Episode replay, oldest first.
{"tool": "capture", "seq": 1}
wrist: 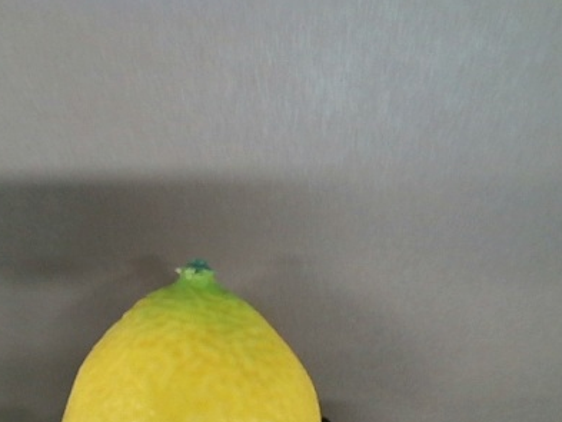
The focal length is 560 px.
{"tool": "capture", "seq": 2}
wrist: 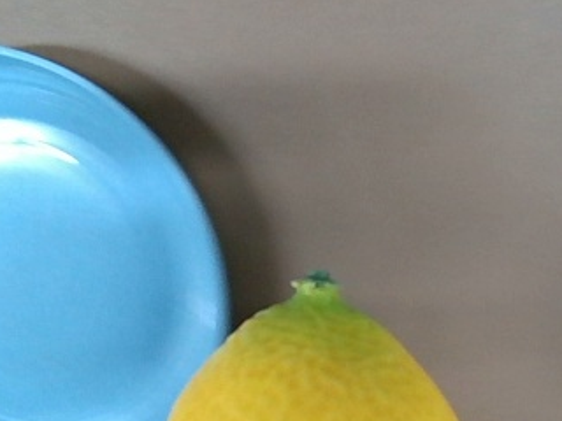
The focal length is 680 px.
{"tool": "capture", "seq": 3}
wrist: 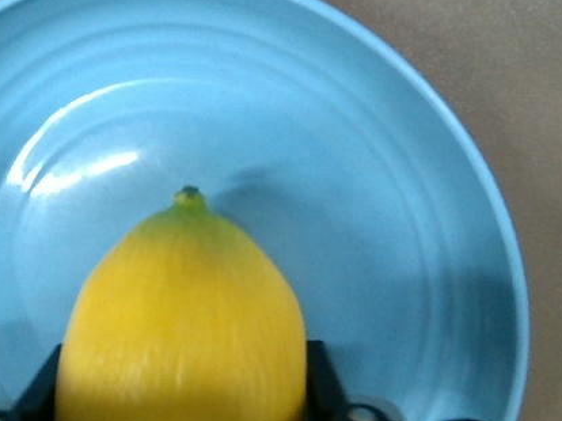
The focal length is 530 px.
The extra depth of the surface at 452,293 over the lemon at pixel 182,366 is 4.1 centimeters.
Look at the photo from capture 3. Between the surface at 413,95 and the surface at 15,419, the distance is 11.7 centimeters.
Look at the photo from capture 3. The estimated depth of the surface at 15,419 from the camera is 11.3 centimeters.
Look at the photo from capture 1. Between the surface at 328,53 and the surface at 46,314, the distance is 11.4 centimeters.
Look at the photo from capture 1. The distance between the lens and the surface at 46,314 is 16.3 centimeters.
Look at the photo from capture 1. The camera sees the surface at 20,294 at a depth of 16.1 centimeters.
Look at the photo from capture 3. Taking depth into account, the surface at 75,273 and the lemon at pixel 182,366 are 7.6 centimeters apart.
